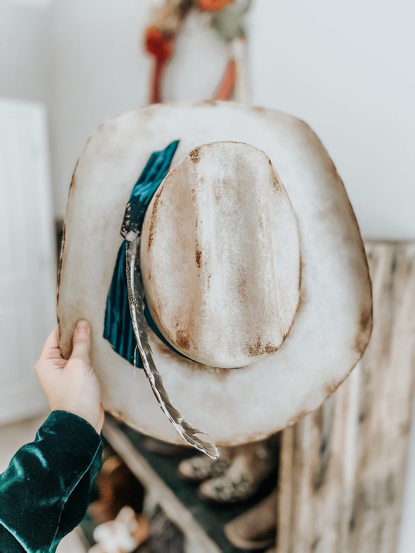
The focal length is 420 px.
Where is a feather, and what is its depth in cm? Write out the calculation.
Pixel: (147, 355)
Endpoints: (127, 240), (212, 458)
Span in pixels = sqrt((212 - 127)^2 + (458 - 240)^2) = 234 px
True span ≈ 24.7 cm
Distance from the camera = focal length * true span / span in pixels = 420 * 24.7 / 234 = 44.3 cm
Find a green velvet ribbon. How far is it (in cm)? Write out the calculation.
Pixel: (118, 281)
Endpoints: (120, 354), (155, 152)
Span in pixels = sqrt((155 - 120)^2 + (354 - 152)^2) = 205 px
True span ≈ 23.8 cm
Distance from the camera = focal length * true span / span in pixels = 420 * 23.8 / 205 = 48.8 cm
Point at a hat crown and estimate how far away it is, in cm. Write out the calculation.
Pixel: (222, 256)
Endpoints: (218, 142), (225, 366)
Span in pixels = sqrt((225 - 218)^2 + (366 - 142)^2) = 224 px
True span ≈ 22.3 cm
Distance from the camera = focal length * true span / span in pixels = 420 * 22.3 / 224 = 41.8 cm
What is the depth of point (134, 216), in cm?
47.5
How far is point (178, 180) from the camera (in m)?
0.43
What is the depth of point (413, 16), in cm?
61.4
